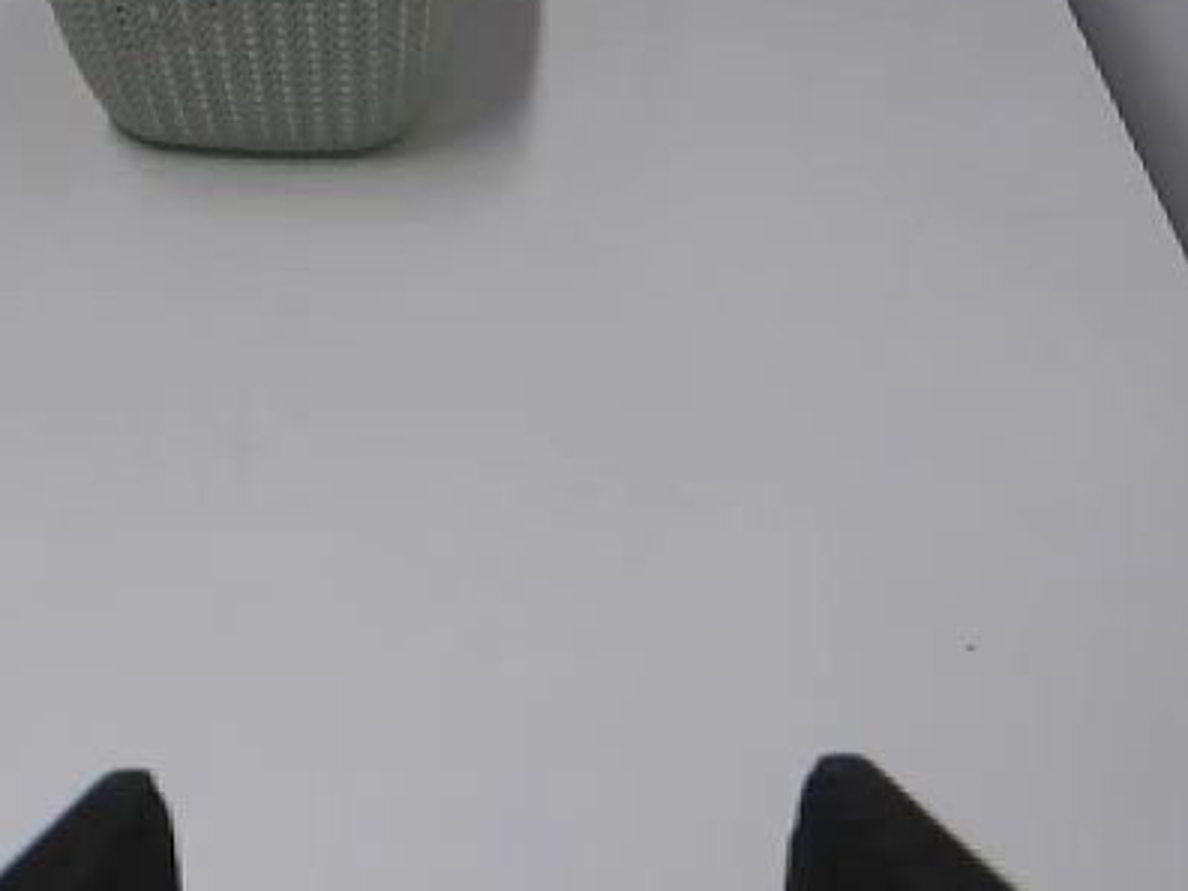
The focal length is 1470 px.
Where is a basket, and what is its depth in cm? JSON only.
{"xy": [262, 25], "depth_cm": 47.7}
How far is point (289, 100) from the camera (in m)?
0.503
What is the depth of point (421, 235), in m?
0.500
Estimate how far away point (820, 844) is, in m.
0.110
